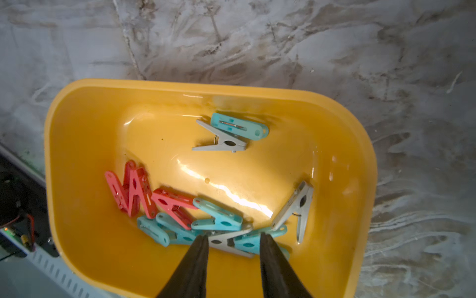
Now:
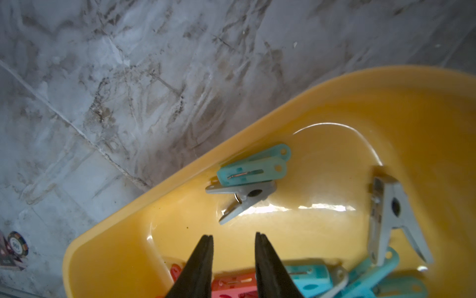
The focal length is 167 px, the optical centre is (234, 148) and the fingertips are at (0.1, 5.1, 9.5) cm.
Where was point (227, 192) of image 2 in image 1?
[212, 131]
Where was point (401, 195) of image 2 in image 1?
[309, 196]
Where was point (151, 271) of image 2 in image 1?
[111, 154]
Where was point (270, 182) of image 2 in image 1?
[245, 142]
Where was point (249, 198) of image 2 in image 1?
[224, 144]
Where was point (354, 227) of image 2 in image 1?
[273, 203]
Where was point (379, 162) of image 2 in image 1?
[311, 174]
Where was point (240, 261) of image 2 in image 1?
[186, 185]
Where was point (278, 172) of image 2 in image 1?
[255, 136]
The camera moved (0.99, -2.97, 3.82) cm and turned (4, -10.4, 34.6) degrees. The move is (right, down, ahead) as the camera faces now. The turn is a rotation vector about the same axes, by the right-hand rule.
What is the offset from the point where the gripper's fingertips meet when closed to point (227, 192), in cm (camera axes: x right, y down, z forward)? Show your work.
Same point in image 1: (212, 131)
Lens distortion: small, but non-square pixels can throw off triangulation
Depth by eye ≈ 13.0 cm
Right of the camera ≈ -0.5 cm
Down from the camera ≈ 3.2 cm
Offset = (right, down, depth) - fingertips = (-0.5, 3.2, 13.0) - (0.1, 5.1, 9.5) = (-0.6, -1.9, 3.5) cm
Between the fingers? no
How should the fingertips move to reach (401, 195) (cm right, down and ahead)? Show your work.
Same point in image 1: (309, 196)
Lens distortion: small
Without the rotation = (309, 196) rotated by (-4, 10.4, -34.6) degrees = (369, 147)
Parallax in y = 147 - 195 = -48 px
Pixels from centre = 147 - 148 = -1 px
Depth = (focal length × move down - pixels from centre × move ahead) / parallax = (167 × (-2.97) - (-1) × 3.82) / (-48) = (-495.99 - (-3.82)) / (-48) = -492.17 / (-48) = 10.3 cm
Right of the camera ≈ 10.3 cm
Down from the camera ≈ 2.7 cm
Offset = (right, down, depth) - fingertips = (10.3, 2.7, 10.3) - (0.1, 5.1, 9.5) = (10.2, -2.4, 0.8) cm
Between the fingers? no
